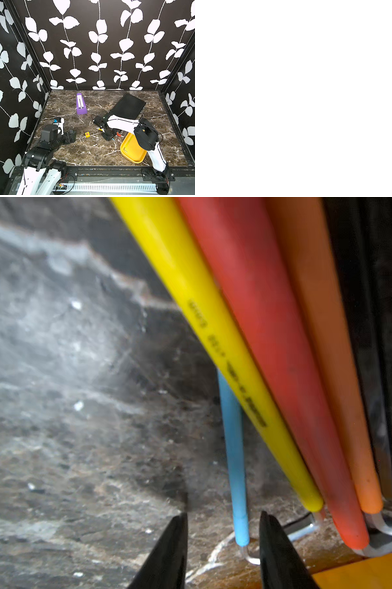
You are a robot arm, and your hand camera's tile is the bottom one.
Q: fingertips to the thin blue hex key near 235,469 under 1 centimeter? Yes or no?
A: no
